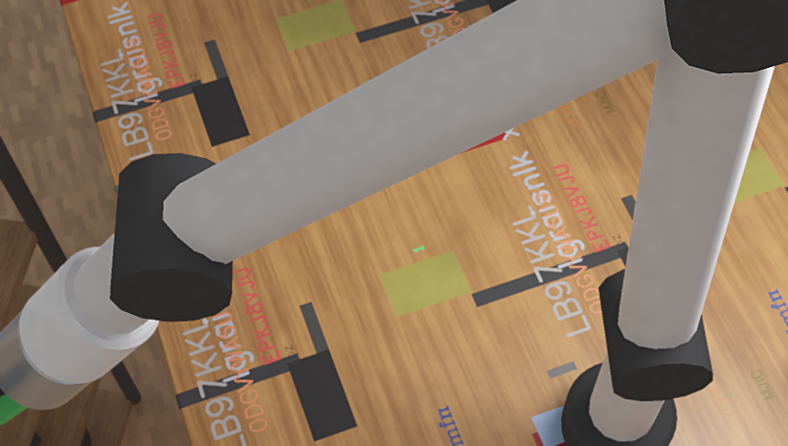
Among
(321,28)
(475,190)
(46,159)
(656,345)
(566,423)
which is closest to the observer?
(656,345)

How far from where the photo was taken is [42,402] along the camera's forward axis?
683 millimetres

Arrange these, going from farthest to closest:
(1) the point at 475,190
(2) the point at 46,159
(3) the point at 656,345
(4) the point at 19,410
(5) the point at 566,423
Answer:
(2) the point at 46,159 → (1) the point at 475,190 → (5) the point at 566,423 → (4) the point at 19,410 → (3) the point at 656,345

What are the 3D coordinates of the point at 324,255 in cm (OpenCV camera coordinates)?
(-5.3, 2.5, 91.7)

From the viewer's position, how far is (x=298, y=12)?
1.034m

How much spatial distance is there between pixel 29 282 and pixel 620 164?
114.7 cm

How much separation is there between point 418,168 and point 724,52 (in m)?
0.137

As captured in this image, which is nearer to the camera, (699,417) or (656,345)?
(656,345)

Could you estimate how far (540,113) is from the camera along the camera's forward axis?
46.7cm

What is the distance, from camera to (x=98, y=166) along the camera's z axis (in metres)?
1.924

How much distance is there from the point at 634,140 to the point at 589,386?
0.235 metres

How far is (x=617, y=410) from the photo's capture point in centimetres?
76.2

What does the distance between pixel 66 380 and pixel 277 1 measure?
0.482 metres

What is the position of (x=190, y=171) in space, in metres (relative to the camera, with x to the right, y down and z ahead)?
(-0.097, -0.025, 0.575)

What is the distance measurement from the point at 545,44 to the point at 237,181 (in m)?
0.162

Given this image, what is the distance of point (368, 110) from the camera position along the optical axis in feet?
1.603

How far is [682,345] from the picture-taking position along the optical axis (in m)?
0.670

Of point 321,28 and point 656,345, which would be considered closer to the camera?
point 656,345

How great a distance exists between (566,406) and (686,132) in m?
0.373

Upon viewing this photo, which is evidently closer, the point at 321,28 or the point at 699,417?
the point at 699,417

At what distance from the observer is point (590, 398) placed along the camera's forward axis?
82.0cm

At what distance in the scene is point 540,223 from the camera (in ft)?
3.044

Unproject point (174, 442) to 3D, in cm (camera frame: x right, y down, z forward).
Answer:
(-31.0, 31.0, 169.5)
